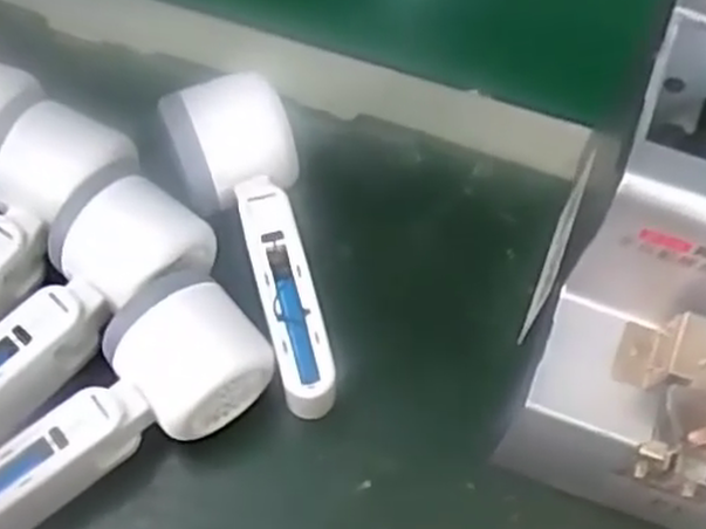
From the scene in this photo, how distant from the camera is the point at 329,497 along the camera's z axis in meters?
0.38

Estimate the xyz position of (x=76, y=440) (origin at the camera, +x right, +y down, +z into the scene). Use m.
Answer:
(-0.110, 0.070, 0.338)

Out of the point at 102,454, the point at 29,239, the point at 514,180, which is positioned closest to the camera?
the point at 102,454

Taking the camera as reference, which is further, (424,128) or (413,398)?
(424,128)

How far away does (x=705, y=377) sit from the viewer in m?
0.30

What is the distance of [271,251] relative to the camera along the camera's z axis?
38.8 cm

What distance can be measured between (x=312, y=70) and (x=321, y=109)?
2.6 cm

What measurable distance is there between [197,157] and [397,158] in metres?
0.11

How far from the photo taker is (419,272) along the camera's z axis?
43.3 cm

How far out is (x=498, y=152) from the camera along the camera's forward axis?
0.47m

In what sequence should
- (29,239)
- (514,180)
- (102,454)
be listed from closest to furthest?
(102,454) < (29,239) < (514,180)

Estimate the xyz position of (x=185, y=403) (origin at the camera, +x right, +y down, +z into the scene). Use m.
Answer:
(-0.069, 0.057, 0.352)

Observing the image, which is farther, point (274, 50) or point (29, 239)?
point (274, 50)

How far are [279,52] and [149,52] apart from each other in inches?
2.71

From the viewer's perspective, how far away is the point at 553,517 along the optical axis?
37.7 cm

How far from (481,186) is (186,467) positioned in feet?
0.68

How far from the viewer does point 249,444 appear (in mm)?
385

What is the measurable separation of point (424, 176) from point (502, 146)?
0.158ft

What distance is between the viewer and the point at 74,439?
33.7 centimetres

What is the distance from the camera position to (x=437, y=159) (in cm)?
46.1

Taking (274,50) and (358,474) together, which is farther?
(274,50)

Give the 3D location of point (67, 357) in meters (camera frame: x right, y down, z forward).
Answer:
(-0.126, 0.041, 0.380)

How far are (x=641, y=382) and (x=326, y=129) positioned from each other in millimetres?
214
